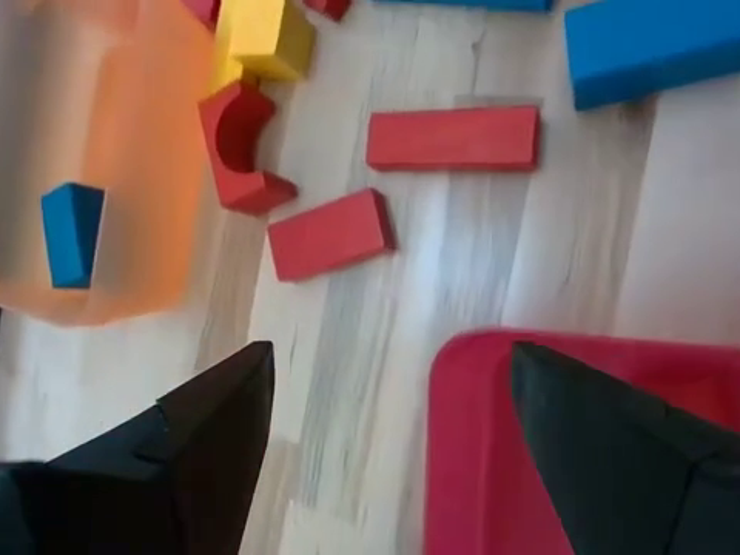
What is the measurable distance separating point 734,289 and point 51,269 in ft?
1.132

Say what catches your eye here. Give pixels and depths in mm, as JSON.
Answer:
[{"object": "blue block", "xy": [660, 43], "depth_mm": 180}, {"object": "red bin", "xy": [494, 449], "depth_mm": 215}]

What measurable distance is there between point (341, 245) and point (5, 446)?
308 millimetres

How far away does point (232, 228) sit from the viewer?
11.14 inches

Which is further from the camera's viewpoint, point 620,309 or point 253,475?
point 620,309

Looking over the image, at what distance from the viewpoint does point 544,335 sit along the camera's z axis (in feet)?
0.690

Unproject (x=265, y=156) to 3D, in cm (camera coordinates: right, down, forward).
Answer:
(-5.9, -6.8, 27.7)

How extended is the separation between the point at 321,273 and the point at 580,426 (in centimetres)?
18.8

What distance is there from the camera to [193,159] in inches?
11.21

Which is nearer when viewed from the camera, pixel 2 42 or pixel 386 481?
pixel 386 481

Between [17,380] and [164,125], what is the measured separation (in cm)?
23.2

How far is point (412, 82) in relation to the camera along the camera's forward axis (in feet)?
0.809

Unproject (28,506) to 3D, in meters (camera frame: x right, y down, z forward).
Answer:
(-0.027, 0.018, 0.037)

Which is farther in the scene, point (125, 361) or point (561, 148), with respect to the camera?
point (125, 361)

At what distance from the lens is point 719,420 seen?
0.188 meters

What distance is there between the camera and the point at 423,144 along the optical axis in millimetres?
227

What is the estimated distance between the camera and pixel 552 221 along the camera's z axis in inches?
8.57

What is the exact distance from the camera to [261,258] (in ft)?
0.897
